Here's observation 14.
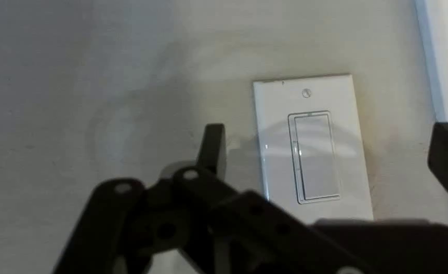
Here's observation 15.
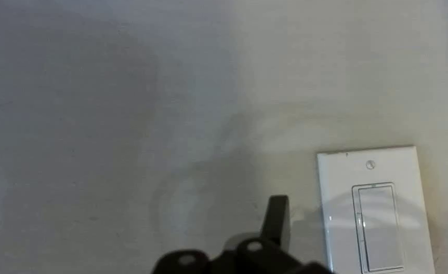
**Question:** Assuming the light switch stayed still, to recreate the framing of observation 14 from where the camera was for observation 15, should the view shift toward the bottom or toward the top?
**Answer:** toward the bottom

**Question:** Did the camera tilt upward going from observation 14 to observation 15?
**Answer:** yes

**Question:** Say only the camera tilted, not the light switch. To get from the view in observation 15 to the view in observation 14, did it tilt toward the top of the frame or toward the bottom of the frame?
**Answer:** toward the bottom of the frame

